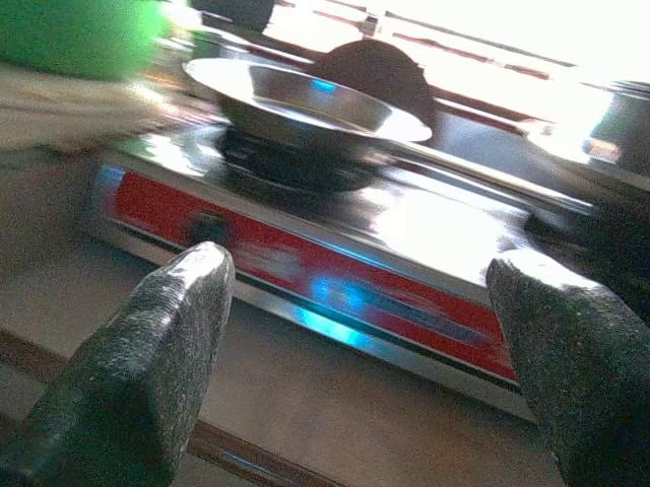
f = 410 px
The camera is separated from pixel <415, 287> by 31.6 centimeters.
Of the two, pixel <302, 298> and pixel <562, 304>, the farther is pixel <302, 298>.
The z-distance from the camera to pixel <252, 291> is 33.7 centimeters.
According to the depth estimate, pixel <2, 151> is 32.8 centimeters from the camera.
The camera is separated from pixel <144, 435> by 6.1 centimeters.
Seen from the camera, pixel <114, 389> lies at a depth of 5.6 centimeters.
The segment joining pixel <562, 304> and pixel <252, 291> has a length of 28.5 centimeters.
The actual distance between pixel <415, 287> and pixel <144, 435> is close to 27.3 centimeters.
